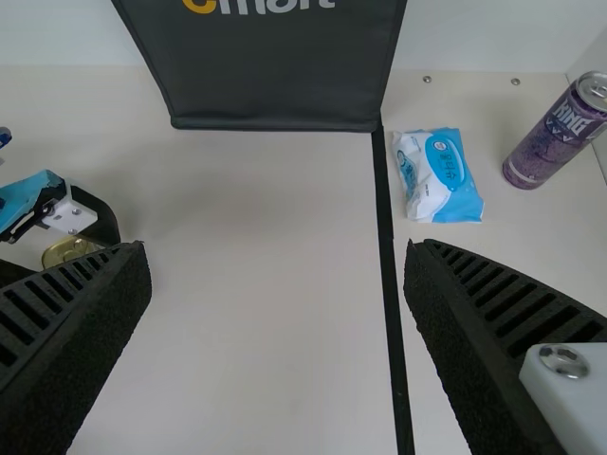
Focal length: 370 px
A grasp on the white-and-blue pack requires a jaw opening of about 8.1 cm.
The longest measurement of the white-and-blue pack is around 12.0 cm.
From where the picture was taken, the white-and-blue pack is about 44.2 cm away.
